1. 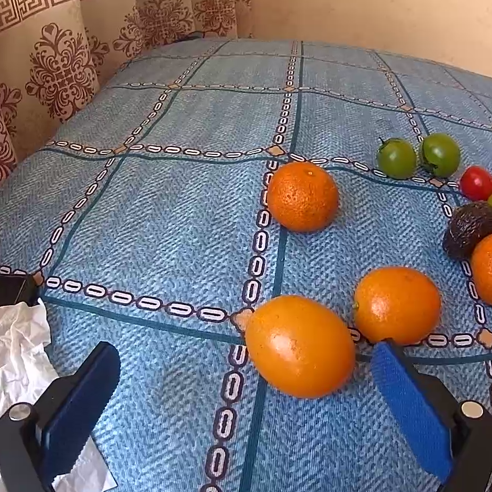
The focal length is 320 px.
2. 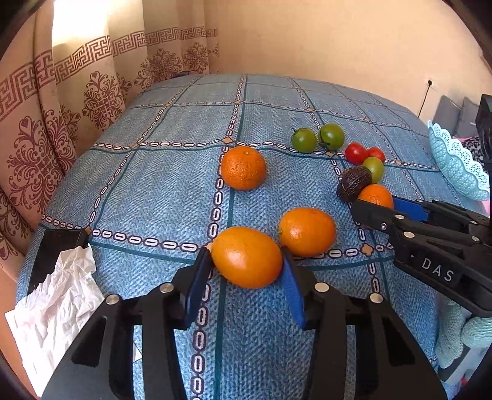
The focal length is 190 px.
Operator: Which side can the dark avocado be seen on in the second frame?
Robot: right
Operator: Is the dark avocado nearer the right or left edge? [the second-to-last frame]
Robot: right
